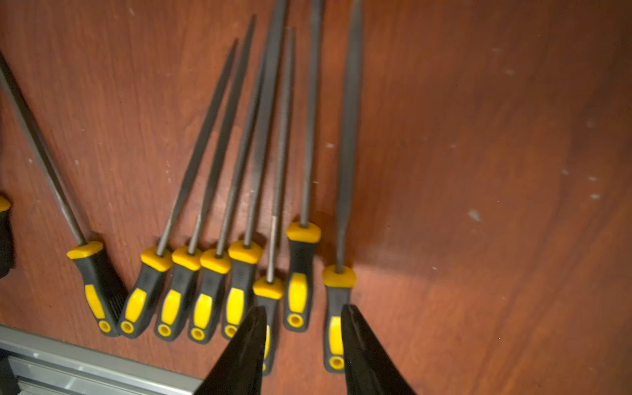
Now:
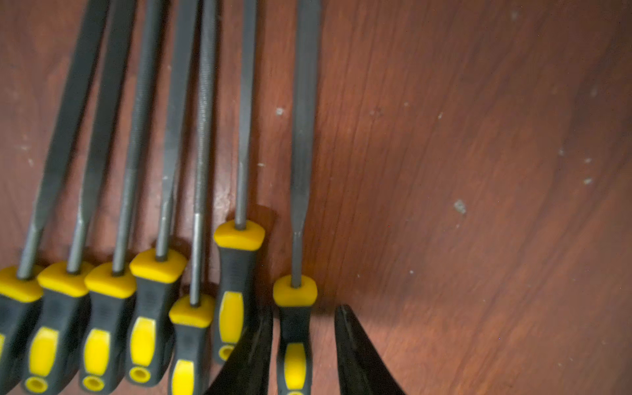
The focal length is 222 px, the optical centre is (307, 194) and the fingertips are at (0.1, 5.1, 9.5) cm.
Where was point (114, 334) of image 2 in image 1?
[215, 299]
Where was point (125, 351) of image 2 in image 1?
[221, 312]
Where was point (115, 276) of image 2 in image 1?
[217, 257]
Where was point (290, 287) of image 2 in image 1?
[335, 273]
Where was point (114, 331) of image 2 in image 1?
[214, 296]
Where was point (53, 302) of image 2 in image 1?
[178, 273]
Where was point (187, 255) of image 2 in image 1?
[263, 245]
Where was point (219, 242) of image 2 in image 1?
[289, 235]
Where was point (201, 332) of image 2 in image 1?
[275, 302]
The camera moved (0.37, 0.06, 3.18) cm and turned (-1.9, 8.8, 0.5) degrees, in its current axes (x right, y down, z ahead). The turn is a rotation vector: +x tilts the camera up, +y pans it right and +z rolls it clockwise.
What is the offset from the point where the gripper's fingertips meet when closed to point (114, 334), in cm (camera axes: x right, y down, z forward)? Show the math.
In image 1: (215, 299)
Lens distortion: small
With the camera's turn undone = (215, 299) rotated by (1.9, -8.8, -0.5) degrees = (175, 299)
Shift in x = 175 − 114 = 61 px
Pixels from centre = 175 − 307 = -132 px
Depth = (focal length × move right − pixels from centre × move ahead) ÷ shift = (222 × 0.37 − (-132) × 3.18) ÷ 61 = (82.14 − (-419.76)) ÷ 61 = 501.9 ÷ 61 = 8.2 cm
Right of the camera ≈ -7.2 cm
Down from the camera ≈ 4.9 cm
From the fingertips = (right, down, depth) − fingertips = (-7.2, 4.9, 8.2) − (0.1, 5.1, 9.5) = (-7.3, -0.2, -1.3) cm
Between the fingers? no
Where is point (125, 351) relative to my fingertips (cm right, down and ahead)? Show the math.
In image 1: (221, 312)
Lens distortion: small
With the camera's turn undone = (221, 312) rotated by (1.9, -8.8, -0.5) degrees = (182, 312)
Shift in x = 182 − 125 = 57 px
Pixels from centre = 182 − 307 = -125 px
Depth = (focal length × move right − pixels from centre × move ahead) ÷ shift = (222 × 0.37 − (-125) × 3.18) ÷ 57 = (82.14 − (-397.5)) ÷ 57 = 479.64 ÷ 57 = 8.4 cm
Right of the camera ≈ -6.9 cm
Down from the camera ≈ 5.6 cm
From the fingertips = (right, down, depth) − fingertips = (-6.9, 5.6, 8.4) − (0.1, 5.1, 9.5) = (-7.0, 0.5, -1.1) cm
Between the fingers? no
